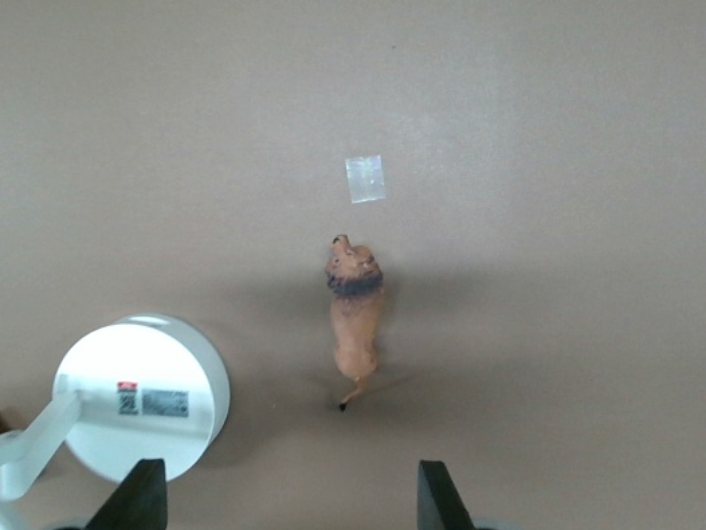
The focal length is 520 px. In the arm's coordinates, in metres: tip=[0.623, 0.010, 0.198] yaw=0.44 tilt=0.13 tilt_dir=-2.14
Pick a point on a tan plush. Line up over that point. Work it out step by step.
Tan plush: at (355, 277)
Spot straight below the gripper: (338, 342)
Gap right in the picture: about 0.012 m
Gap up in the picture: about 0.044 m
Picture right, in the arm's axes = (cos(yaw), sin(yaw)) = (cos(0.44), sin(0.44)) = (0.905, 0.426)
Picture up, in the arm's axes = (-sin(yaw), cos(yaw)) = (-0.426, 0.905)
Move = gap right * picture right + gap up * picture up = 0.012 * (0.905, 0.426) + 0.044 * (-0.426, 0.905) = (-0.008, 0.045) m
New position = tip + move = (0.623, 0.010) + (-0.008, 0.045) = (0.615, 0.055) m
Length of the move = sqrt((-0.008)^2 + 0.045^2) = 0.046 m
Lined up to begin with (within 0.02 m)? 0.046 >= 0.02, so no
